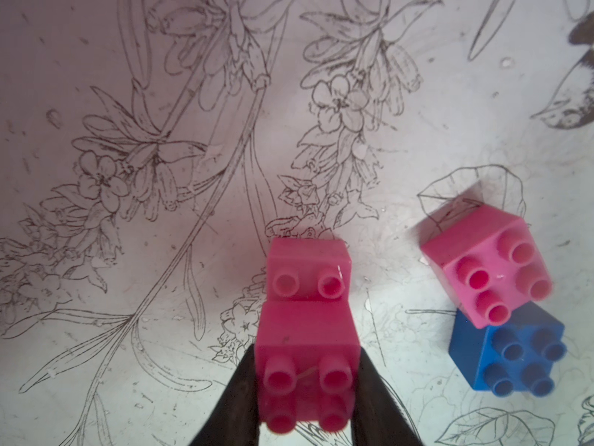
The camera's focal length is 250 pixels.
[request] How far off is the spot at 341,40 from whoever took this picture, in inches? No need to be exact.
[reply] 3 in
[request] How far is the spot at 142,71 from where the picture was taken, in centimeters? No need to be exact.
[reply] 9 cm
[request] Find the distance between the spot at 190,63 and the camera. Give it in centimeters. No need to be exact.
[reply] 9 cm
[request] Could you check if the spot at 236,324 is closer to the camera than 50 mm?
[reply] no
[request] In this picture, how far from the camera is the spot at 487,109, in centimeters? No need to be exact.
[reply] 9 cm
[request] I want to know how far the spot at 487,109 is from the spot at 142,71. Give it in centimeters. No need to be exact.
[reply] 13 cm
